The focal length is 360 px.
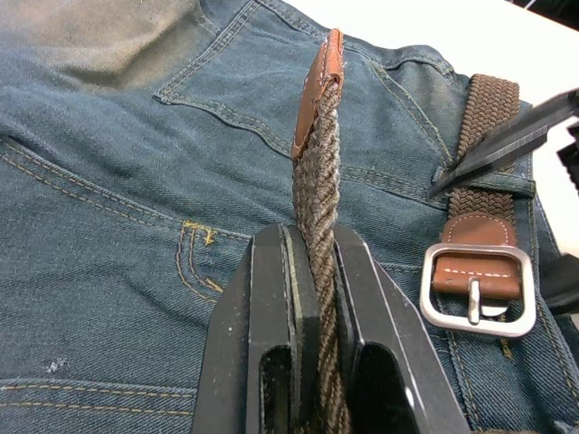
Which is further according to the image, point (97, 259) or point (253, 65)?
point (253, 65)

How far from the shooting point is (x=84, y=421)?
13.2 cm

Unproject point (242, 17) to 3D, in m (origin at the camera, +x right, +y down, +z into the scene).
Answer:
(-0.041, -0.173, 0.310)

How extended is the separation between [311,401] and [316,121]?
0.058 metres

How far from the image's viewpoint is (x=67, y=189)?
18.3 centimetres

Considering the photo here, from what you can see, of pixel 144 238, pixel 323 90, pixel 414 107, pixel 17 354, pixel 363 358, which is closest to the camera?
pixel 363 358

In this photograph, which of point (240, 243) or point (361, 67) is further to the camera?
point (361, 67)

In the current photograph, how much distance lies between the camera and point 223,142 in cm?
22.1

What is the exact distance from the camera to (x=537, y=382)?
0.478 ft

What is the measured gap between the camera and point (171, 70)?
257 millimetres

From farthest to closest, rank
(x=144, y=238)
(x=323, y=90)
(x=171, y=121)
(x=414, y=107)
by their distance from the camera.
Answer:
(x=414, y=107) > (x=171, y=121) > (x=144, y=238) > (x=323, y=90)

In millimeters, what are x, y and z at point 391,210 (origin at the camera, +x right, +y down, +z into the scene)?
(58, -3, 204)

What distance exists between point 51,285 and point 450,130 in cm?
25.4

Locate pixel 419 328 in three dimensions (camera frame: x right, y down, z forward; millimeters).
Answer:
(22, 19, 61)

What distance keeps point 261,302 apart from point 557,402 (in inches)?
5.80

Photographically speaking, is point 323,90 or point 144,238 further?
point 144,238

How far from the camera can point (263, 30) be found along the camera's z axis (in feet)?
1.008

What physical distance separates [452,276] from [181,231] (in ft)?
0.434

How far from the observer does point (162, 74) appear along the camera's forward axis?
254mm

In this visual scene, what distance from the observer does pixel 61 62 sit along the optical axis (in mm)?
240

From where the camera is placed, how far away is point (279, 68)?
0.279 m

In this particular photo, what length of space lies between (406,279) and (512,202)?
3.03 inches

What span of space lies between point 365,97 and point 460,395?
20.9 centimetres
